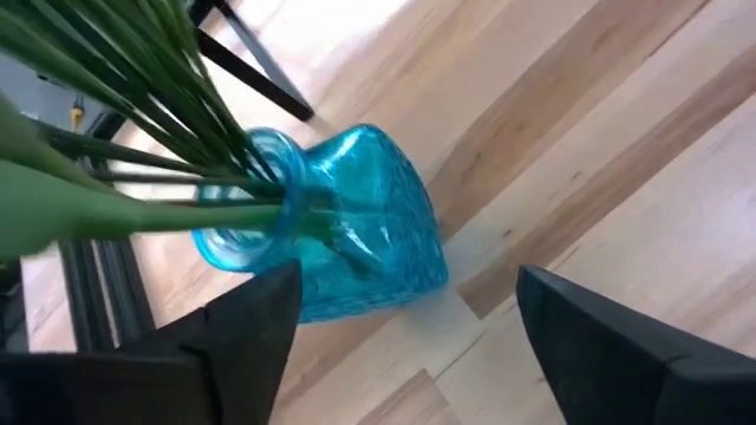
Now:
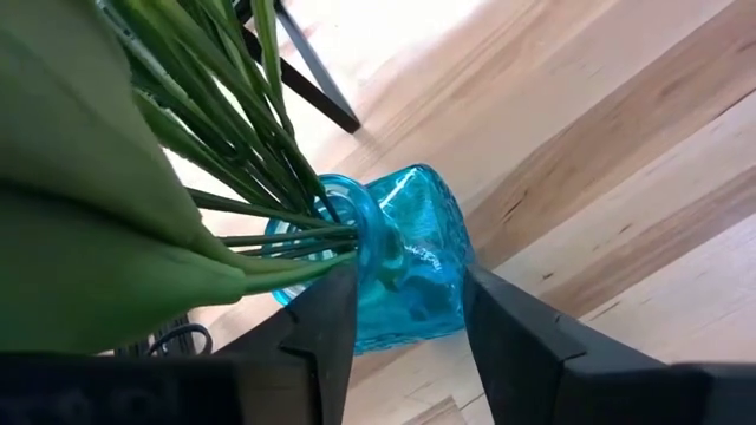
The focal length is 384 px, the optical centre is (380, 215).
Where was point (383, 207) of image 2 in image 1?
[326, 167]
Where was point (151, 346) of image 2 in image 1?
hidden
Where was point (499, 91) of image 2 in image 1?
[443, 62]
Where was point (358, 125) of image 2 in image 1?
[311, 113]
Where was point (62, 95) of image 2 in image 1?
out of view
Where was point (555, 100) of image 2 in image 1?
[497, 63]
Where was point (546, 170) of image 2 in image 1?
[495, 131]
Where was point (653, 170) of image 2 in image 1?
[596, 116]
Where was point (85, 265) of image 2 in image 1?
out of view
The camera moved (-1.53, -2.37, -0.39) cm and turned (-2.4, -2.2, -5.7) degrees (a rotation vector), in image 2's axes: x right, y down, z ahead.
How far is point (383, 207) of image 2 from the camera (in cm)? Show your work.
Match in image 1: (326, 167)
Lens distortion: small
Without the rotation = (326, 167) rotated by (2.4, 2.2, 5.7) degrees = (346, 146)
Shift in y = 146 - 207 = -61 px
Pixels from centre = 146 - 215 = -69 px
Depth = (focal length * move down - pixels from centre * move ahead) / shift = (384 * (-2.37) - (-69) * (-0.39)) / (-61) = (-910.08 - 26.91) / (-61) = -936.99 / (-61) = 15.4 cm
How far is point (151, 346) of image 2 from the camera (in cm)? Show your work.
Match in image 1: hidden, so can't triangulate
Estimated depth ~ 31.0 cm
